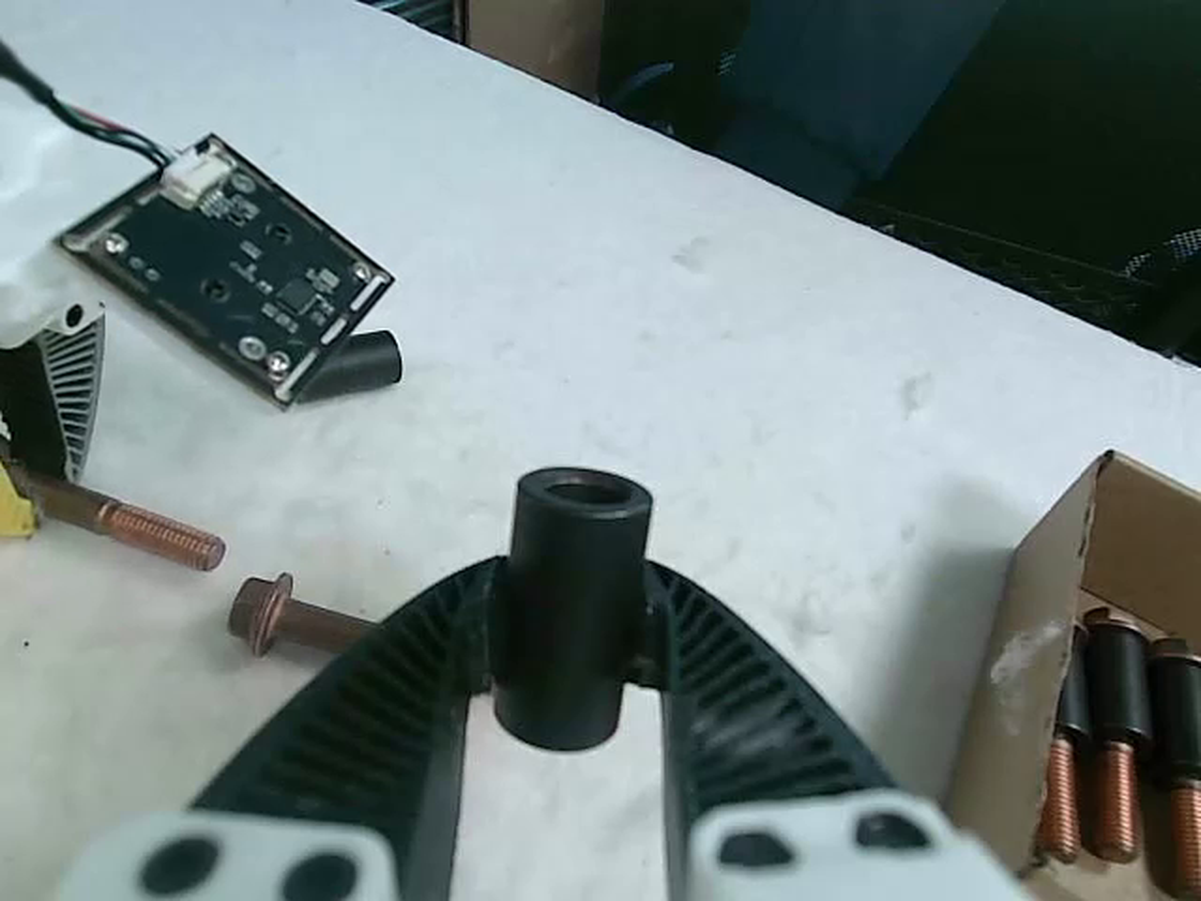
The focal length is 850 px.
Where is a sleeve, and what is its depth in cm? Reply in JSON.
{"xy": [571, 562], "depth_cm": 11.8}
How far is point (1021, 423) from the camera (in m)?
0.34
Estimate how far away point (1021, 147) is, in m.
0.43
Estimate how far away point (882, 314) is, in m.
0.37
